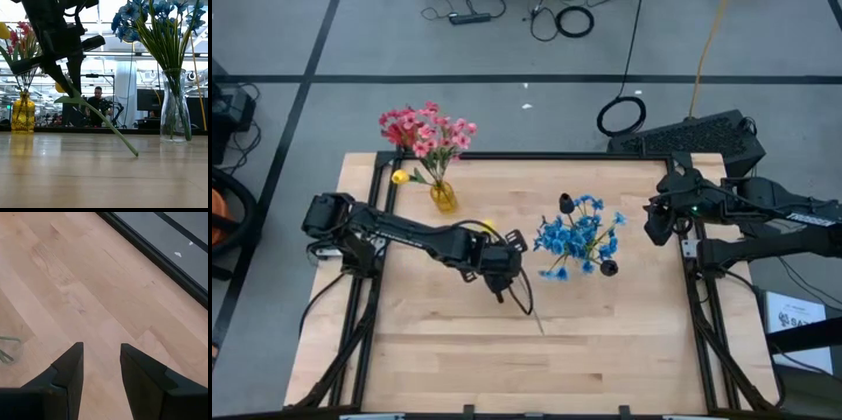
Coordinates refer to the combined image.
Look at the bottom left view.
1. Find the left/right offset of the black frame rail at 200,293 relative to the tips of the gripper. (Unit: mm)
right: 224
2. What's the forward offset of the black frame rail at 200,293 from the fingertips along the tool axis in mm? Leave out the unit.
278
